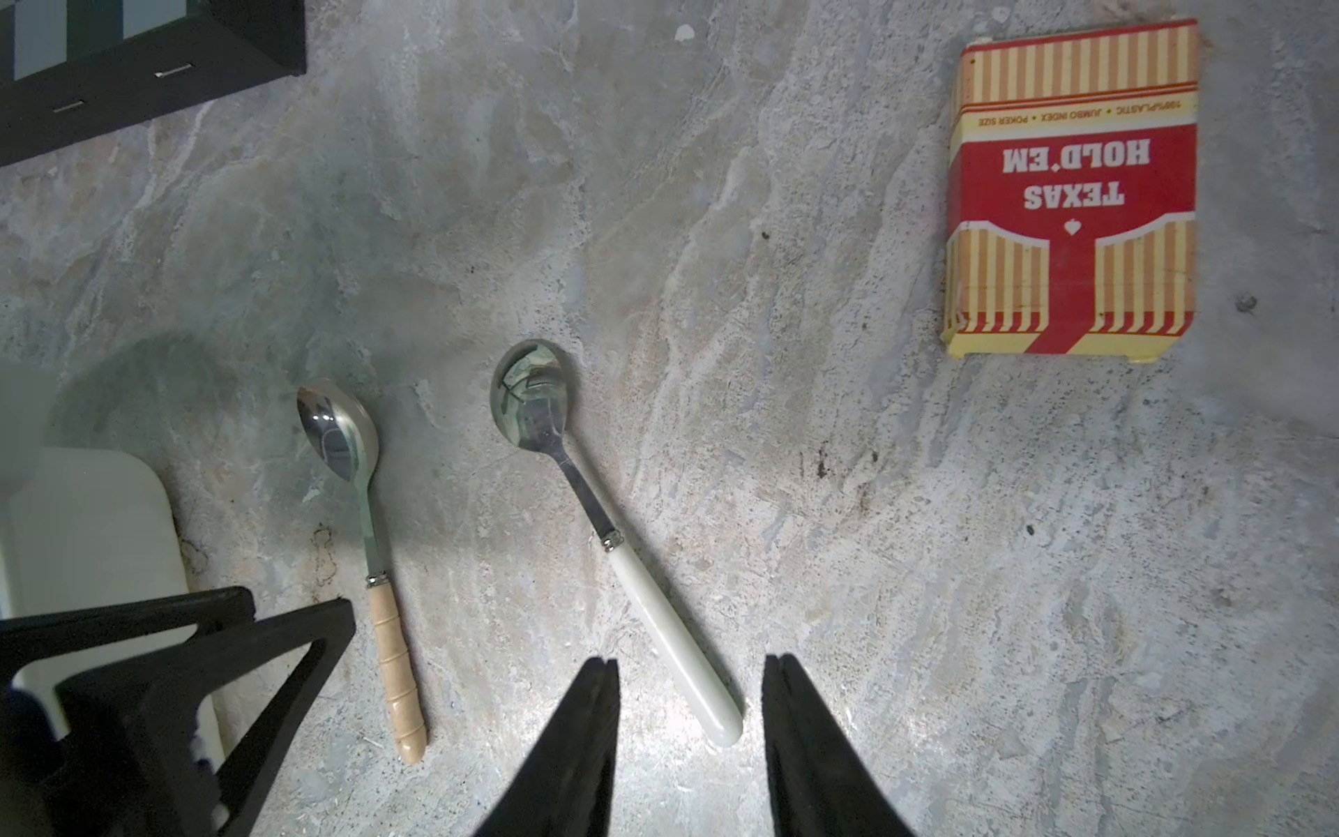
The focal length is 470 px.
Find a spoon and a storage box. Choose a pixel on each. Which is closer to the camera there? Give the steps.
Spoon: at (527, 399), depth ~ 20.2 cm
Storage box: at (1071, 152), depth ~ 14.8 cm
Compare the depths: 14.8 < 20.2
Closer to the camera: storage box
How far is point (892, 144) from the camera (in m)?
0.18
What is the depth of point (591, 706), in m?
0.08
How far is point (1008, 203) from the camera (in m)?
0.15
